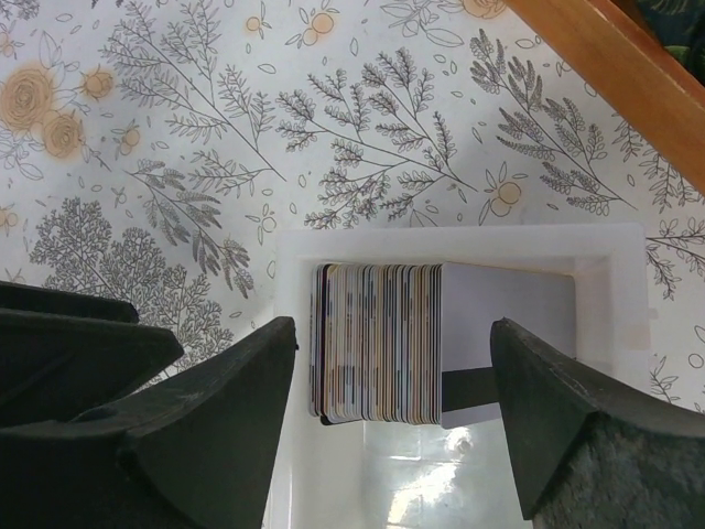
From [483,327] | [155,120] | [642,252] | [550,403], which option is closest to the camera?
[550,403]

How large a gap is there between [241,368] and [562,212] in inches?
6.78

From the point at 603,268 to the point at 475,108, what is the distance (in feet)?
0.403

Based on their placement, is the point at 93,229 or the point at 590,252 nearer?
the point at 590,252

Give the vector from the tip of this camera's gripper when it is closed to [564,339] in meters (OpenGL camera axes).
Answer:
(0.076, -0.012, -0.043)

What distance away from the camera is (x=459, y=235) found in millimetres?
152

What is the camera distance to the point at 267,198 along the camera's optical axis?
262 mm

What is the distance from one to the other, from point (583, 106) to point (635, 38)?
1.98 inches

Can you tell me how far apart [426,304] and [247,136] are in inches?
6.44

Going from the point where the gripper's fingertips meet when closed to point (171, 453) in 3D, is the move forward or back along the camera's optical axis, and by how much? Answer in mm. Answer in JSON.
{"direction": "back", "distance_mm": 78}

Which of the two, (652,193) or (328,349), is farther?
(652,193)

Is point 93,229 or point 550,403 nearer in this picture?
point 550,403

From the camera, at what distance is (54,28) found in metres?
0.321

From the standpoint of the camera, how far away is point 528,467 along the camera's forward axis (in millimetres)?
104

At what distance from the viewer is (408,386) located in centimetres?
15.6

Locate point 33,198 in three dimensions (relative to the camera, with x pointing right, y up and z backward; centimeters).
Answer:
(-19.7, 4.1, -31.2)

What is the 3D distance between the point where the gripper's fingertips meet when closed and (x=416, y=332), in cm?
1.2

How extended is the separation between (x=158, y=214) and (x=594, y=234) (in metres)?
0.234

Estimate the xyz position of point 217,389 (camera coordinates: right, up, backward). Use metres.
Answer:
(-0.024, -0.023, -0.089)

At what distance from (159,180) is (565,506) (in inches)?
10.57

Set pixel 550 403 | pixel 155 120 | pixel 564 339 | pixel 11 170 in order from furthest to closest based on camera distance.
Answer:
1. pixel 11 170
2. pixel 155 120
3. pixel 564 339
4. pixel 550 403

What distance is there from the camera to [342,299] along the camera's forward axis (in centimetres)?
16.8

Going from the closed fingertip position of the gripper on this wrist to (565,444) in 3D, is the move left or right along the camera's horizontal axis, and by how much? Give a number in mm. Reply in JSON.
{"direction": "right", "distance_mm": 25}

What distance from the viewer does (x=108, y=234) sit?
11.50 inches

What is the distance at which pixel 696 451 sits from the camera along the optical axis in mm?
44

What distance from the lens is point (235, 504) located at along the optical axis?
0.317 feet

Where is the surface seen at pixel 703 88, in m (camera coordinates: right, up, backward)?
(0.125, 0.063, -0.158)
